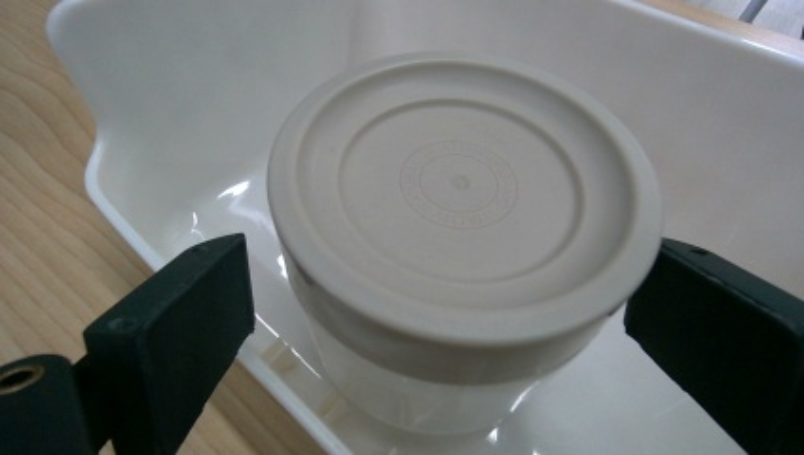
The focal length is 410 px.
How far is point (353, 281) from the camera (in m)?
0.066
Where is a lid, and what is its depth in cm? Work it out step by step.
Pixel: (465, 192)
Edge pixels: (268, 182), (659, 215)
Size in the image = √((659 − 268)² + (215 − 182)²) = 392 px
True size ≈ 7.4 cm
Depth = focal length × true size / size in the image = 410 × 7.4 / 392 = 7.7 cm
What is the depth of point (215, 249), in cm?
8.0
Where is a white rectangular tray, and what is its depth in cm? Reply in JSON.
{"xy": [194, 71], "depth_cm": 15.2}
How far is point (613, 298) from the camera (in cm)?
6.6
